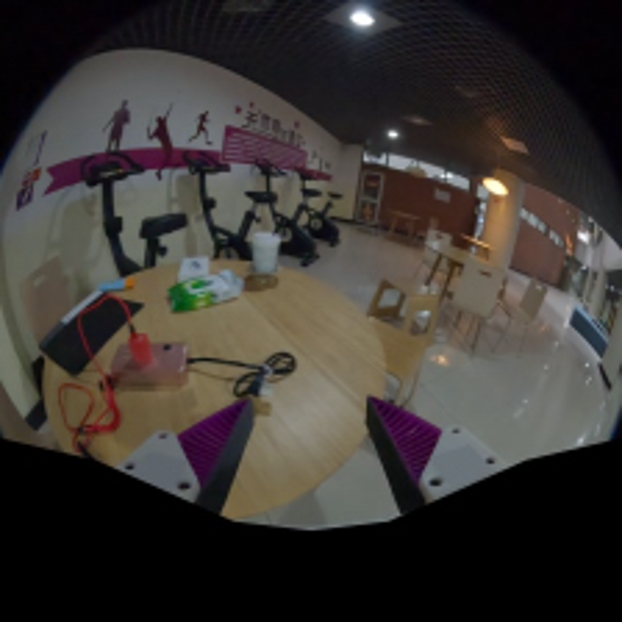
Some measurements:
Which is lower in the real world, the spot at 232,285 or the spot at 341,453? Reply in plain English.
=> Of the spot at 232,285 and the spot at 341,453, the spot at 341,453 is lower.
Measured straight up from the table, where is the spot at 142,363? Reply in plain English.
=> Measured up from the table, the spot at 142,363 is at 0.033 m.
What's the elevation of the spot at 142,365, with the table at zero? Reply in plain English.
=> Relative to the table, the height of the spot at 142,365 is 0.032 m.
